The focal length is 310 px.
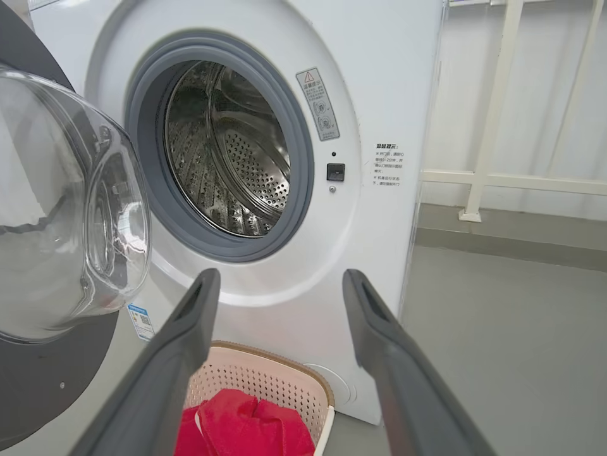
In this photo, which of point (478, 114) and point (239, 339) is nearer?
point (239, 339)

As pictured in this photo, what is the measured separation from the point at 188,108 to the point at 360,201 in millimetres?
417

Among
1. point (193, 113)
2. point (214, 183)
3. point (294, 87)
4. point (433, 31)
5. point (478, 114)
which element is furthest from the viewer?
point (478, 114)

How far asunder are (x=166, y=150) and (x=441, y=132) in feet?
2.97

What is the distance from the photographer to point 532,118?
997 mm

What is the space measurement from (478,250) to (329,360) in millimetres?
765

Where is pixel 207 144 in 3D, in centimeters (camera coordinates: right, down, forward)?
(-23.0, -19.8, 71.3)

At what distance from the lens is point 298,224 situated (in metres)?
0.44

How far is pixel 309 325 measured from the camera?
1.568 ft

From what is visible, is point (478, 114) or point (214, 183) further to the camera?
point (478, 114)

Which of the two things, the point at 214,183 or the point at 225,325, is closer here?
the point at 225,325

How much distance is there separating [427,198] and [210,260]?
2.895 ft

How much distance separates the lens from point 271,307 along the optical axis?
1.611 feet

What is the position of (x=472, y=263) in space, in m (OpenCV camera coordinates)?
(0.515, 0.110, 1.006)

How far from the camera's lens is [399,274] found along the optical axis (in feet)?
1.28

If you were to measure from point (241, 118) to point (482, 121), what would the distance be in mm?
784

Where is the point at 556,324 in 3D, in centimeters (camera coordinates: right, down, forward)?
(58.7, 22.5, 76.6)

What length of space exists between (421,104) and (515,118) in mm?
910

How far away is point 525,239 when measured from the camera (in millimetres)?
1006

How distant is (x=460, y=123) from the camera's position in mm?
1052

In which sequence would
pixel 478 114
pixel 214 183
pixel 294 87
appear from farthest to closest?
pixel 478 114 → pixel 214 183 → pixel 294 87

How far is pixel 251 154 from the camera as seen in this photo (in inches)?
29.07

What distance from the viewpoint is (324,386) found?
18.50 inches
